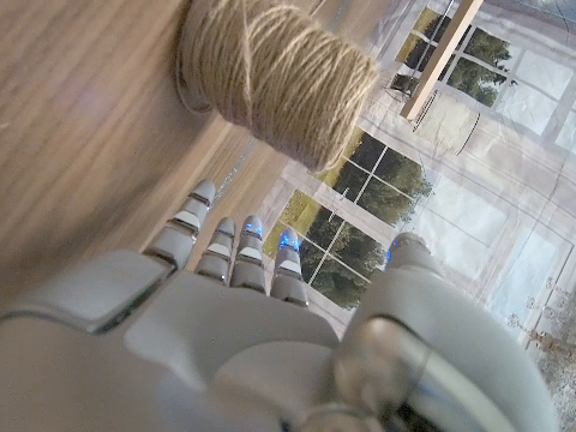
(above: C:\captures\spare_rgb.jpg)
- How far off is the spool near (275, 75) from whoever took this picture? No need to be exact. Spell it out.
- One hundred thirty-eight millimetres
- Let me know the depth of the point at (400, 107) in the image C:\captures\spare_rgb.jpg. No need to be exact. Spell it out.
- Six hundred thirty-three millimetres
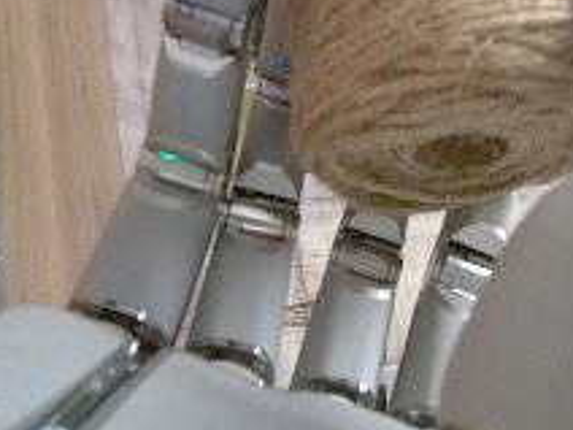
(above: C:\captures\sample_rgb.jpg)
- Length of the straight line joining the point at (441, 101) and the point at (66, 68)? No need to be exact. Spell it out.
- Three hundred seventy-seven millimetres
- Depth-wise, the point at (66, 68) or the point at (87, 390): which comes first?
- The point at (87, 390)
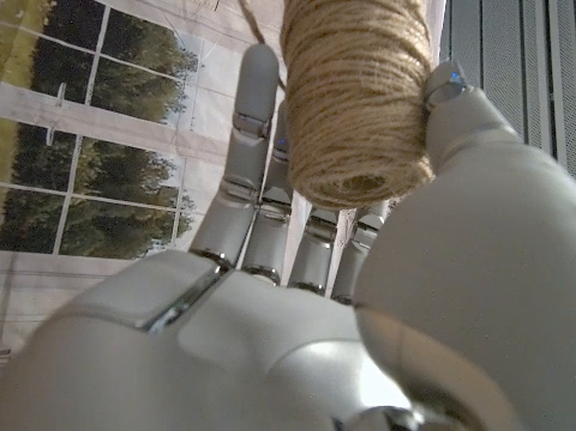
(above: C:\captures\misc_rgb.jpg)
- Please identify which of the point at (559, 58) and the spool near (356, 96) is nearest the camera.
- The spool near (356, 96)
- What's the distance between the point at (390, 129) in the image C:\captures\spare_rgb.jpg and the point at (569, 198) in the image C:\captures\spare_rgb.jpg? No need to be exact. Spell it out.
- Three hundred ninety-six millimetres
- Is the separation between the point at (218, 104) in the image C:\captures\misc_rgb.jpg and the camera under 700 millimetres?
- Yep
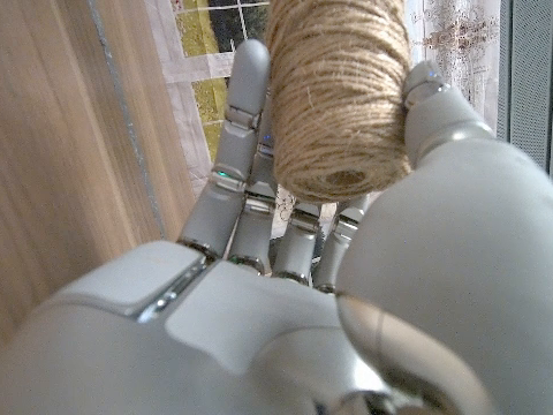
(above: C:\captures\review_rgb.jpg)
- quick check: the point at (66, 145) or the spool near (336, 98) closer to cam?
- The spool near (336, 98)
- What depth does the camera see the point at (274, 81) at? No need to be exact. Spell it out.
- One hundred eight millimetres
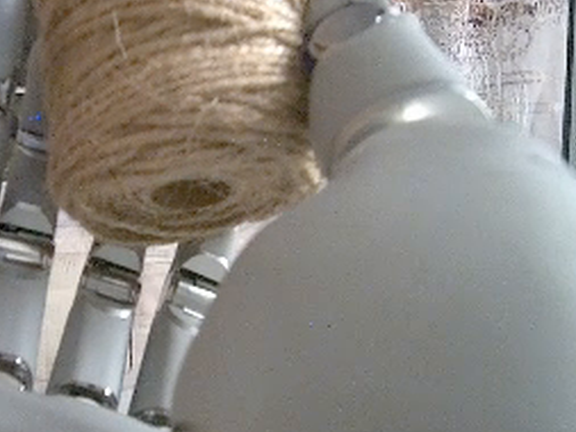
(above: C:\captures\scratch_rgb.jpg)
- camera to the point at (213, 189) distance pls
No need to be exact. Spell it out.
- Ninety-eight millimetres
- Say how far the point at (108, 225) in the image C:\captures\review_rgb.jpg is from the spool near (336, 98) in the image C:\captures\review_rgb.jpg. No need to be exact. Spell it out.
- Two hundred twelve millimetres
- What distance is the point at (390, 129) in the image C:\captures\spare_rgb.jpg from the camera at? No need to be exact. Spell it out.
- Six hundred twenty-two millimetres
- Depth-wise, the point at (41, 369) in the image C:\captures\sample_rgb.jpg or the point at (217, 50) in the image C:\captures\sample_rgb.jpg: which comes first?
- The point at (41, 369) in the image C:\captures\sample_rgb.jpg
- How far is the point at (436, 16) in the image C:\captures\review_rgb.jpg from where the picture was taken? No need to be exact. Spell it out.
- Five hundred eighty-five millimetres
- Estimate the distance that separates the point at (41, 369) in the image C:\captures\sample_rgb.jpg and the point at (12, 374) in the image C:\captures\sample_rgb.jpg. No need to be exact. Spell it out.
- Three millimetres
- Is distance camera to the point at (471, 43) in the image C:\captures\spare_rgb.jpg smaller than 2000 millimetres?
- Yep
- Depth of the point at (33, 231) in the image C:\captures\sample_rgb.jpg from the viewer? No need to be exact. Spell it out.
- Three hundred forty-one millimetres
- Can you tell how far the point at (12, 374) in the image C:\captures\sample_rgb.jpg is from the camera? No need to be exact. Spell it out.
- Seventy-three millimetres
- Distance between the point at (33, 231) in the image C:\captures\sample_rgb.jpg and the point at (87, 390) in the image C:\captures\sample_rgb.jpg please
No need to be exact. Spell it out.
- Two hundred eighty-seven millimetres
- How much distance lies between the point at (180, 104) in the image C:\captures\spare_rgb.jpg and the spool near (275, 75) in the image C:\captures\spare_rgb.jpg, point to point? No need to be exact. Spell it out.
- Seventy-eight millimetres
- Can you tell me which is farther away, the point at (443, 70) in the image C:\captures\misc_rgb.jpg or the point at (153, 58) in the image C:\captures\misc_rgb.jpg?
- The point at (153, 58) in the image C:\captures\misc_rgb.jpg
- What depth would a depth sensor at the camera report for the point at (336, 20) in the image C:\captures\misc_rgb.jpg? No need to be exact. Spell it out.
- Ninety-three millimetres
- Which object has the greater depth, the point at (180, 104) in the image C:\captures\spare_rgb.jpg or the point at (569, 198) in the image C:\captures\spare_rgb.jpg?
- The point at (569, 198) in the image C:\captures\spare_rgb.jpg
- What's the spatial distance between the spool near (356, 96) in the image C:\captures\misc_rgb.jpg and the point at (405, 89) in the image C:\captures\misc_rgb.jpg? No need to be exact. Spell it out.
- Eighteen millimetres
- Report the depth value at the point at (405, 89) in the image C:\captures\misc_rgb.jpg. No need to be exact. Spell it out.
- Eighty-eight millimetres
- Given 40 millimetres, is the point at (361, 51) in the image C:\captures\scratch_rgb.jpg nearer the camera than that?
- Nope
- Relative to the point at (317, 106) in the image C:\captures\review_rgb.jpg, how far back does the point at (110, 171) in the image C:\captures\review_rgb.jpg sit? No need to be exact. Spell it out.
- One hundred fifty-seven millimetres
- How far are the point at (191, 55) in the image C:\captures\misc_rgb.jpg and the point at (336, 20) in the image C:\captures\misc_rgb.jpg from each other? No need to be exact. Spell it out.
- Four hundred fifty-three millimetres
